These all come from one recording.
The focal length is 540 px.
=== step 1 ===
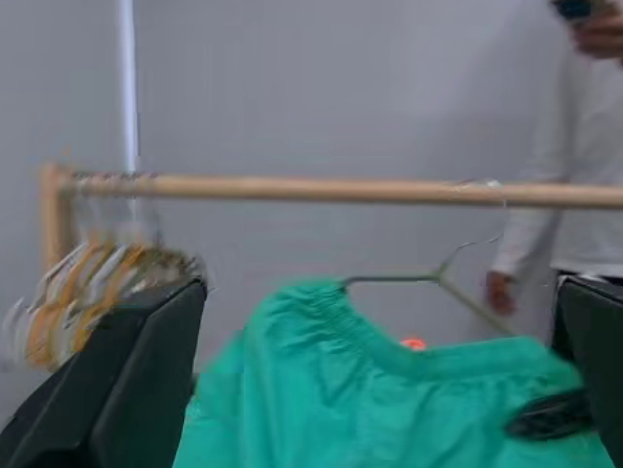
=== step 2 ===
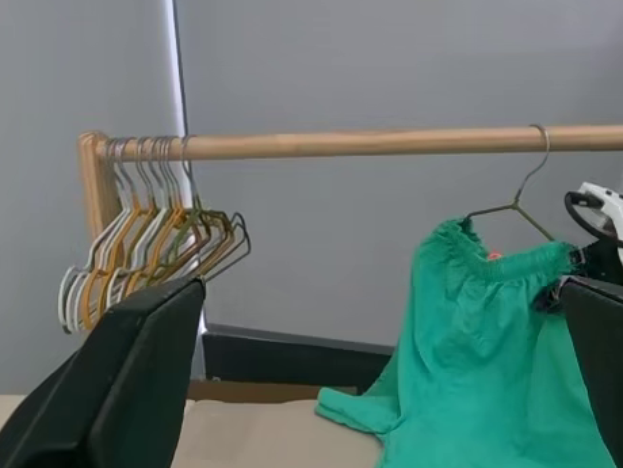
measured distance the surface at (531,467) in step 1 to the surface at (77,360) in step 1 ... 36.6 centimetres
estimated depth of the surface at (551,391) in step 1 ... 37.5 centimetres
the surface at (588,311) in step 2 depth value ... 9.3 centimetres
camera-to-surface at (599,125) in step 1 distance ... 91.6 centimetres
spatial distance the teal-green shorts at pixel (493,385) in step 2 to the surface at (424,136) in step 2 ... 28.0 centimetres
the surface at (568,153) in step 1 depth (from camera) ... 97.9 centimetres
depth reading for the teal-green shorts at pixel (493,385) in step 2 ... 54.5 centimetres
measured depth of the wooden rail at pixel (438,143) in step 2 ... 58.6 centimetres
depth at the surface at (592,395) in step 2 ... 8.9 centimetres
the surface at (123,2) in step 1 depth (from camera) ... 132.7 centimetres
